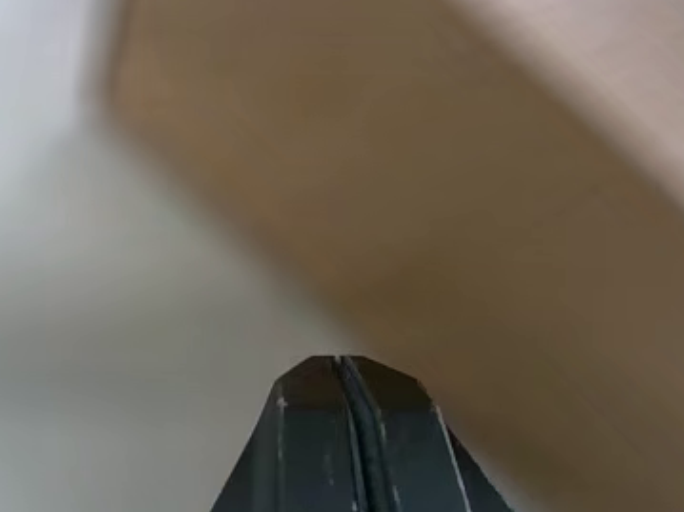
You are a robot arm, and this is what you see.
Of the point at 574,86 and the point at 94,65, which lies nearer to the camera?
The point at 574,86.
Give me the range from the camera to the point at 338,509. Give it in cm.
6.1 centimetres.
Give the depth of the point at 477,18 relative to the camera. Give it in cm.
6.9 centimetres.
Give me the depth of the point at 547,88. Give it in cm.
6.9 centimetres.
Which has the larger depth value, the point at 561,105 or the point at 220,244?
The point at 220,244.
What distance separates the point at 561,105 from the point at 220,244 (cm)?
5.4 centimetres.
